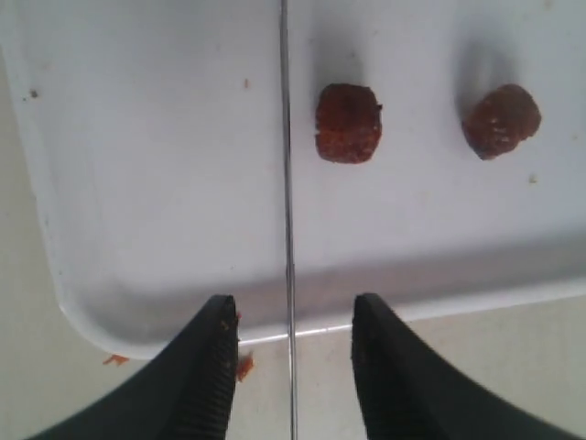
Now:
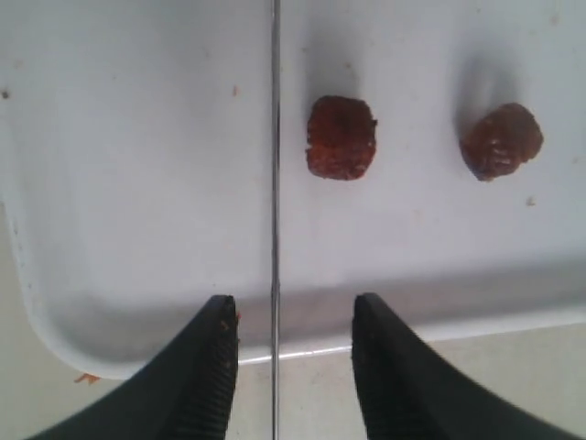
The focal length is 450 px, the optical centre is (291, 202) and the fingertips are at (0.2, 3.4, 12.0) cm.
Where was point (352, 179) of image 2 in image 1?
[359, 162]
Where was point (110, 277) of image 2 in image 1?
[135, 263]
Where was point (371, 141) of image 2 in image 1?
[376, 125]
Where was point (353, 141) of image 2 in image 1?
[360, 125]
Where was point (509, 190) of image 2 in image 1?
[511, 167]
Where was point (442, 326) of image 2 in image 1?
[450, 301]
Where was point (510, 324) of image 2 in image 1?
[515, 296]
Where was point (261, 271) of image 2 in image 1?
[275, 254]
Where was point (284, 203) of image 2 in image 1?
[296, 187]
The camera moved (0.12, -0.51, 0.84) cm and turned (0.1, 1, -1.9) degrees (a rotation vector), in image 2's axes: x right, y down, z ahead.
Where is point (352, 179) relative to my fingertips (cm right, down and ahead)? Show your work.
In image 1: (359, 162)
Lens distortion: small
Without the rotation = (359, 162) rotated by (-0.1, -1, 1.9) degrees = (352, 165)
Disparity in y = 165 - 179 = -14 px
Pixels from centre = 165 - 202 = -37 px
Depth = (focal length * move down - pixels from centre * move ahead) / disparity = (450 * (-0.51) - (-37) * 0.84) / (-14) = (-229.5 - (-31.08)) / (-14) = -198.42 / (-14) = 14.2 cm
Right of the camera = (x - centre x) * depth / focal length = (352 - 291) * 14.2 / 450 = 1.9 cm
Down from the camera = (y - centre y) * depth / focal length = (179 - 202) * 14.2 / 450 = -0.7 cm
From the fingertips = (right, down, depth) - fingertips = (1.9, -0.7, 14.2) - (0.2, 3.4, 12.0) = (1.7, -4.1, 2.2) cm
Between the fingers? no
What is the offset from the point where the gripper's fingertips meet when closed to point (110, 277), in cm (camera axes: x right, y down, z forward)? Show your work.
In image 1: (135, 263)
Lens distortion: small
Without the rotation = (135, 263) rotated by (-0.1, -1, 1.9) degrees = (124, 259)
Disparity in y = 259 - 277 = -18 px
Pixels from centre = 259 - 202 = 57 px
Depth = (focal length * move down - pixels from centre * move ahead) / disparity = (450 * (-0.51) - 57 * 0.84) / (-18) = (-229.5 - 47.88) / (-18) = -277.38 / (-18) = 15.4 cm
Right of the camera = (x - centre x) * depth / focal length = (110 - 291) * 15.4 / 450 = -6.2 cm
Down from the camera = (y - centre y) * depth / focal length = (277 - 202) * 15.4 / 450 = 2.6 cm
From the fingertips = (right, down, depth) - fingertips = (-6.2, 2.6, 15.4) - (0.2, 3.4, 12.0) = (-6.4, -0.8, 3.4) cm
Between the fingers? no
